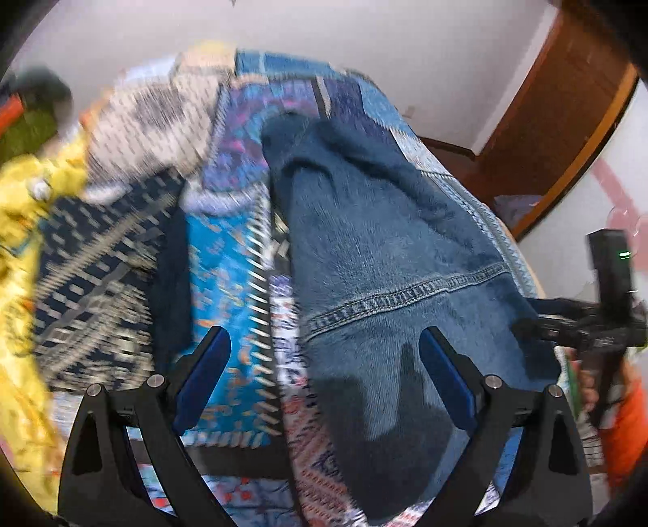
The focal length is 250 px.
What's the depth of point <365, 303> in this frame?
Around 0.14 m

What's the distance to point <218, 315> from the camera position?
Around 0.19 m

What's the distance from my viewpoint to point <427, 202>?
Around 0.19 m

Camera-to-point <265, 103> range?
Around 0.37 m

